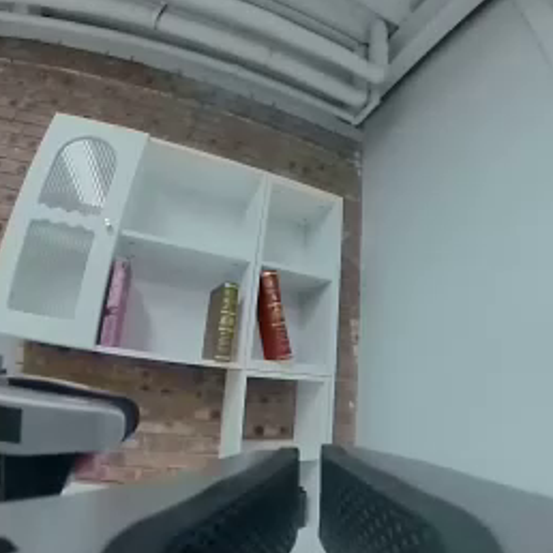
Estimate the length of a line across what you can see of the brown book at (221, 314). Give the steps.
Real span ≈ 21.6 cm
Opposite edges: (217, 361), (225, 284)
Span in the image = √((225 − 217)² + (361 − 284)²) = 77 px
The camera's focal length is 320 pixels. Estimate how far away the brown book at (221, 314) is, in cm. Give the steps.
Distance from the camera = focal length × real span ÷ span in the image = 320 × 21.6 ÷ 77 = 89.8 cm
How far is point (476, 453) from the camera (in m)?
0.838
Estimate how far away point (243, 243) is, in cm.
108.5
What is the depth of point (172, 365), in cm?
107.0
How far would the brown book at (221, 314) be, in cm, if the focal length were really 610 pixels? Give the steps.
Distance from the camera = focal length × real span ÷ span in the image = 610 × 21.6 ÷ 77 = 171.1 cm
